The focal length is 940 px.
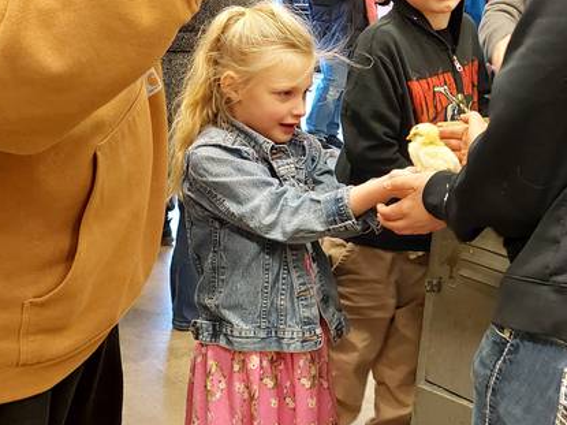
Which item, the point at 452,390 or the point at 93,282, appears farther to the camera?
the point at 452,390

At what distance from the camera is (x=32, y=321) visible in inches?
47.5

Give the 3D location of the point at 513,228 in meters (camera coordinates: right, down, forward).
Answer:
(0.29, 0.02, 1.16)

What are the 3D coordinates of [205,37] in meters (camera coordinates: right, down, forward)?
(-0.15, -0.33, 1.79)

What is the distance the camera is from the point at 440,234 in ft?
5.41

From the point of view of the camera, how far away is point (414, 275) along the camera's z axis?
2.02 metres

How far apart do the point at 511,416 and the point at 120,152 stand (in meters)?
0.61

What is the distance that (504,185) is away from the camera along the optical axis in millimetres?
1109

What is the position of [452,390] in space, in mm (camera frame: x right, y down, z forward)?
(312, 327, 1705)

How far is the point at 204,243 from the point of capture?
5.65 ft

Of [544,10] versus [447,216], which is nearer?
[544,10]

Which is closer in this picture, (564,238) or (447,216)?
(564,238)

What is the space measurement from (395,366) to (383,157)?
489mm

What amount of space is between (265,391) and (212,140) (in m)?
0.47

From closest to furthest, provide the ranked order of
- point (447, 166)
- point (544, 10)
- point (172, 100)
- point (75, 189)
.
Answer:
point (544, 10)
point (75, 189)
point (447, 166)
point (172, 100)

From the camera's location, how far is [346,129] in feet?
6.44

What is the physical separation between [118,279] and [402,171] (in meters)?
0.50

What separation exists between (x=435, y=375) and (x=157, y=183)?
0.64 metres

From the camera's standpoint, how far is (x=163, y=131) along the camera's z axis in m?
1.51

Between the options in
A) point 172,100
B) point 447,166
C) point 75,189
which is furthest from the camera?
point 172,100

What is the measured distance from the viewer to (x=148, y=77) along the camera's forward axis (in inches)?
57.7

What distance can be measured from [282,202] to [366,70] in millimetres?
450

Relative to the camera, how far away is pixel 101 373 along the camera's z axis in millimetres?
1724
